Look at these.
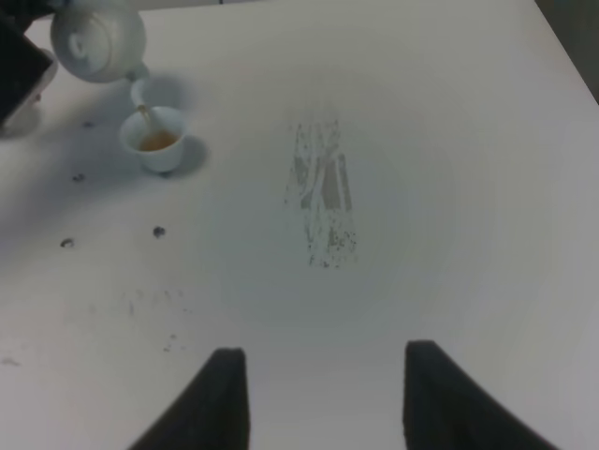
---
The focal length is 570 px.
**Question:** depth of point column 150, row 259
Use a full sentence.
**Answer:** The estimated depth of point column 150, row 259 from the camera is 45.9 centimetres.

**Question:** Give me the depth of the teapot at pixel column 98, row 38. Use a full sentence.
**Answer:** The picture puts the teapot at pixel column 98, row 38 at a depth of 45.6 centimetres.

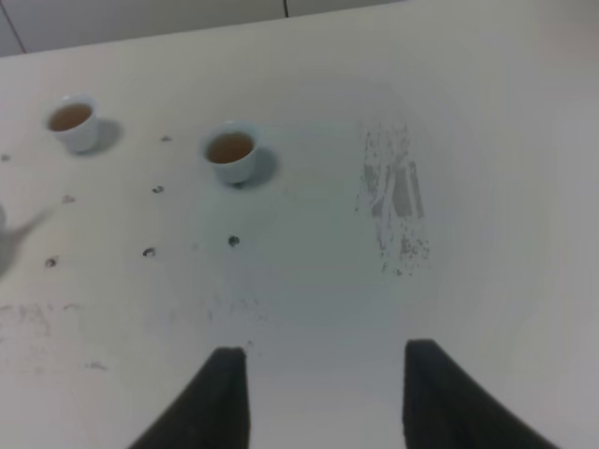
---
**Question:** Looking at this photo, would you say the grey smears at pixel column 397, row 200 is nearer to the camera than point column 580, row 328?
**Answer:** no

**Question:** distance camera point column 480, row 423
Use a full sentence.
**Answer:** Point column 480, row 423 has a depth from the camera of 8.4 centimetres.

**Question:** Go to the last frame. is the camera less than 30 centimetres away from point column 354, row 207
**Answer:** no

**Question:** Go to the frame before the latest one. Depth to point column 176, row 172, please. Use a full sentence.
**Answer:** Point column 176, row 172 sits 52.0 centimetres from the camera.

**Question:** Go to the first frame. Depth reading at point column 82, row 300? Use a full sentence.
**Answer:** Measured from the camera, point column 82, row 300 is 43.7 centimetres away.

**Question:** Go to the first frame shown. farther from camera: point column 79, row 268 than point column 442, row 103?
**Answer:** no

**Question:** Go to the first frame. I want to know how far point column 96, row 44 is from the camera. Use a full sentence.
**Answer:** Looking through the camera, point column 96, row 44 is about 45.7 centimetres away.

